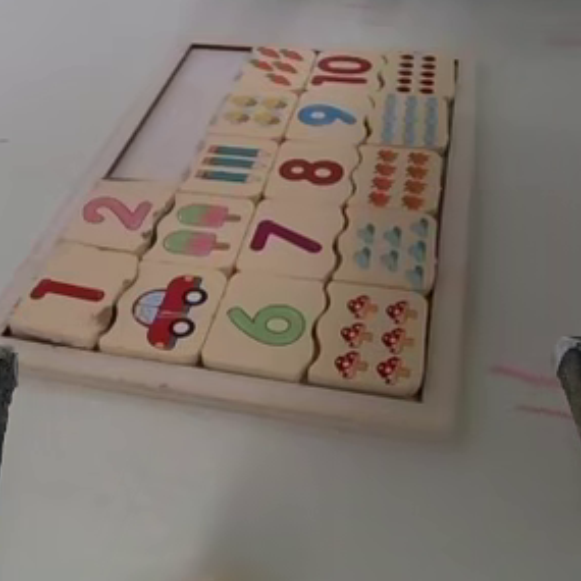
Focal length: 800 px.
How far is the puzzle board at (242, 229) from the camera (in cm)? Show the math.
Physical size ≈ 12.9 cm
Edges: (58, 214), (467, 248)
Apparent size = √((467 − 58)² + (248 − 214)²) = 410 px
Depth = focal length × physical size ÷ apparent size = 800 × 12.9 ÷ 410 = 25.2 cm
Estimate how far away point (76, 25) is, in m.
0.382
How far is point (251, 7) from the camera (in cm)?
38.7
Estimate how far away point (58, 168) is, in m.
0.290
